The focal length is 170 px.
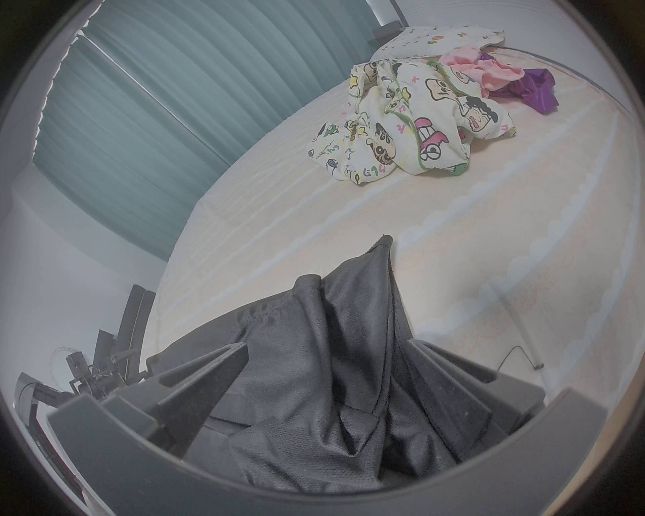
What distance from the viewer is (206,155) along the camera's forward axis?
3.833 feet

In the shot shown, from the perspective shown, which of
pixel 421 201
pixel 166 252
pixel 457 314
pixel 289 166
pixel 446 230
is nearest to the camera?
pixel 457 314

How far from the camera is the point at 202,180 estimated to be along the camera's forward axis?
4.327 feet

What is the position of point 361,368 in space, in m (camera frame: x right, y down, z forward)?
(0.026, 0.073, 0.102)

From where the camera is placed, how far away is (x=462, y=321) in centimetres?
9.5

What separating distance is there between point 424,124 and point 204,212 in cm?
90.0

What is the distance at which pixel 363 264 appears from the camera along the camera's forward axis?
13.9 centimetres

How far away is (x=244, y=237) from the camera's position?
1.047 feet

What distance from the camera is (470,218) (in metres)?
0.12

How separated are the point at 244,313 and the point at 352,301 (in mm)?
142

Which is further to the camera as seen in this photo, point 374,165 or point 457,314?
point 374,165

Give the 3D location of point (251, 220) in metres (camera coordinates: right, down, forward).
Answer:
(-0.143, -0.076, 0.335)

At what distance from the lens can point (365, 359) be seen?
0.10 meters

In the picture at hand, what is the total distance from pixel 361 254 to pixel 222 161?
1636 mm

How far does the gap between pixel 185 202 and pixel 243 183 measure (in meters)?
1.45

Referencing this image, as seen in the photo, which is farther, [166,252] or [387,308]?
[166,252]

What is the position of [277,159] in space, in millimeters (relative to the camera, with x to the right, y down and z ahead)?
(-130, -291, 460)

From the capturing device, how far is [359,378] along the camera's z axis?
0.326 feet

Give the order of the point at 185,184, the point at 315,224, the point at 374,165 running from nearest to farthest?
the point at 374,165
the point at 315,224
the point at 185,184

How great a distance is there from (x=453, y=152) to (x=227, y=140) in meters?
1.59

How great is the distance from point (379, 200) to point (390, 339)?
0.467 ft

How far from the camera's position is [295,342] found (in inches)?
5.29

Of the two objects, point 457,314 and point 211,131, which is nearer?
point 457,314
